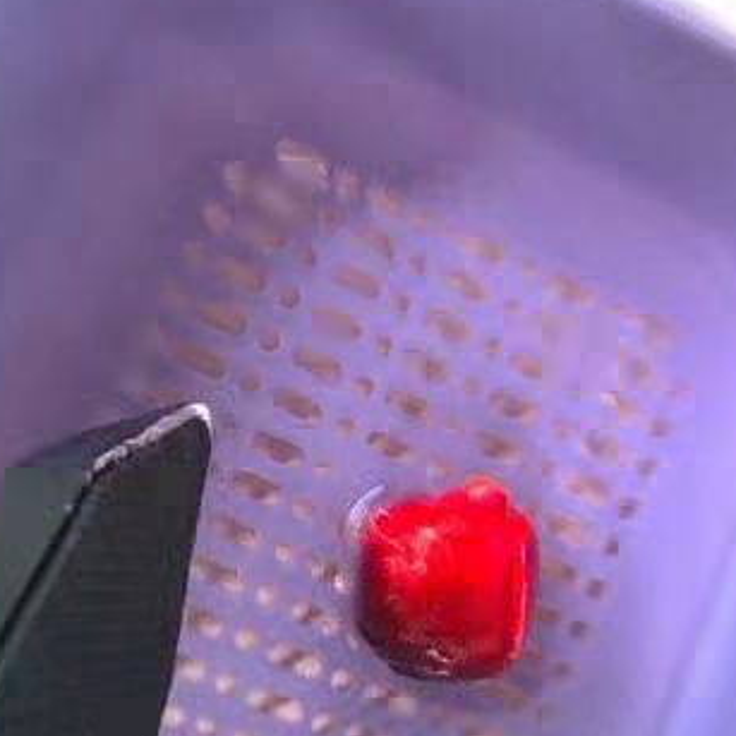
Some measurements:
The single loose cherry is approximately 0.03 metres in width.
